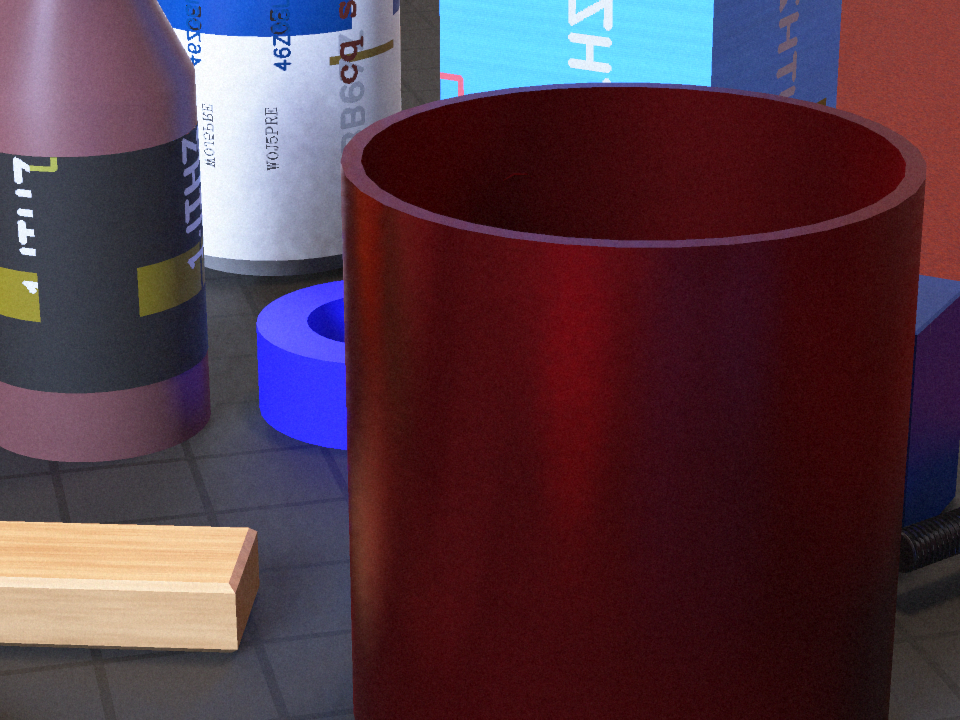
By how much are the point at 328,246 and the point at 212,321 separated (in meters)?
0.040

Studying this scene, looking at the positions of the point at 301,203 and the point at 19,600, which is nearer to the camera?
the point at 19,600

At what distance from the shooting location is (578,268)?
1.034 feet

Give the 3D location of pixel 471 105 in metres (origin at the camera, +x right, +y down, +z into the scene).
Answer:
(-0.001, -0.041, 0.384)

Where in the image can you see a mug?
(627, 404)

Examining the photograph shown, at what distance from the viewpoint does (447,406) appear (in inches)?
13.05

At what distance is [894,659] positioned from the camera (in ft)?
1.313

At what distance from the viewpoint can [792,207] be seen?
38.6 centimetres

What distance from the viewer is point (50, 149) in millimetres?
454

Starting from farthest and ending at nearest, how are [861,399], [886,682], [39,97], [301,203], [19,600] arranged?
[301,203] → [39,97] → [19,600] → [886,682] → [861,399]

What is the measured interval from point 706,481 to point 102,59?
0.591ft

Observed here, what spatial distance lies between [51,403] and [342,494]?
0.062 meters

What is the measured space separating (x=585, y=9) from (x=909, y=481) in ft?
0.449

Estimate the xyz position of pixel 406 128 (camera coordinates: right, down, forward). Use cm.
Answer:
(-1.2, -3.6, 37.4)

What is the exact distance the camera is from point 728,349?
1.048ft

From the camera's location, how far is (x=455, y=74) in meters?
0.533

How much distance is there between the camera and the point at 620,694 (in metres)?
0.337

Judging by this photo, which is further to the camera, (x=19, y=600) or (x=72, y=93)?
(x=72, y=93)
